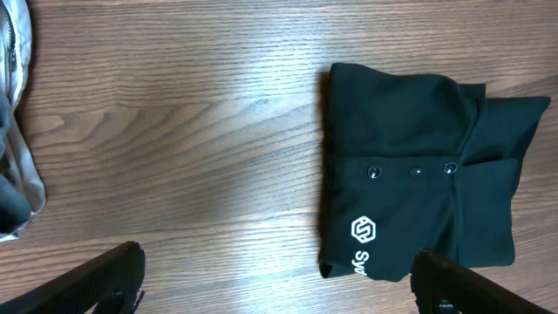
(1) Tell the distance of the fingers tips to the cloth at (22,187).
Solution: 26.3 cm
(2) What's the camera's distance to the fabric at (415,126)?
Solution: 25.8 cm
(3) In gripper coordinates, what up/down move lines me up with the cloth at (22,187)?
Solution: down 5.7 cm
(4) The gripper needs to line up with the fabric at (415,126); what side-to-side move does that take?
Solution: right 12.4 cm
